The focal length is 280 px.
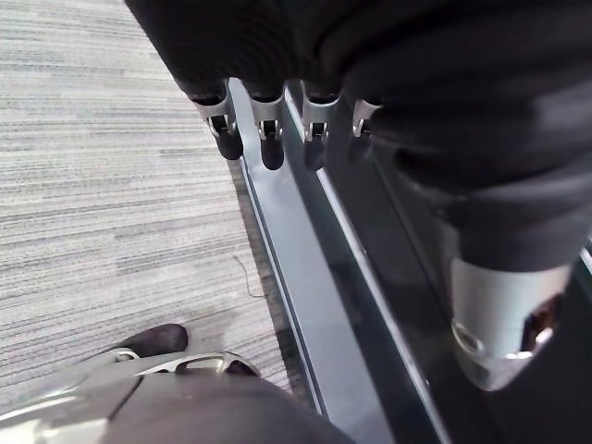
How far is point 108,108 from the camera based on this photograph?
2.211 ft

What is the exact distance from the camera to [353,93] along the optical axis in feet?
0.235

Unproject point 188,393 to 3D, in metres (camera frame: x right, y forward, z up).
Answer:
(-0.074, 0.178, -0.103)

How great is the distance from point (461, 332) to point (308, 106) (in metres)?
0.111

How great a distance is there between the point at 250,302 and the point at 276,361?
0.428 ft

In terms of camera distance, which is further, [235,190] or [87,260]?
[235,190]

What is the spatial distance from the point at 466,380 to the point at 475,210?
2.053 feet

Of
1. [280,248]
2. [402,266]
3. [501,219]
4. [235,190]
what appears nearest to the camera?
[501,219]

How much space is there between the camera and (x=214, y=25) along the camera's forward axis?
66 millimetres

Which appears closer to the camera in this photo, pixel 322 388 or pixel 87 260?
pixel 322 388

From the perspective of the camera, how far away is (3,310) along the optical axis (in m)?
0.467

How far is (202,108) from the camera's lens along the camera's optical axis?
120 mm

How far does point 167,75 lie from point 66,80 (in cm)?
23.2

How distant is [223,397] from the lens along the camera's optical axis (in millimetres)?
172

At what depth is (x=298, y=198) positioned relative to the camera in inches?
23.34

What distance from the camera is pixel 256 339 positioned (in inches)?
23.01

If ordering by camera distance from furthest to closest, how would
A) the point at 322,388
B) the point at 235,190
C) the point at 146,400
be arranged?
the point at 235,190
the point at 322,388
the point at 146,400

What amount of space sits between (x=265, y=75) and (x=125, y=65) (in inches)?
35.19

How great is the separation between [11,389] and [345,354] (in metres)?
0.542

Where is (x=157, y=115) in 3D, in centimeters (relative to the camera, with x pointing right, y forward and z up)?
(-37.4, 71.4, 29.7)

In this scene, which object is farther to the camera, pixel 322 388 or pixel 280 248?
pixel 280 248

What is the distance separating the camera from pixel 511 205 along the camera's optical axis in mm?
58

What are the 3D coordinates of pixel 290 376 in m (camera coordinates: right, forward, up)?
(-0.028, 0.578, -0.299)
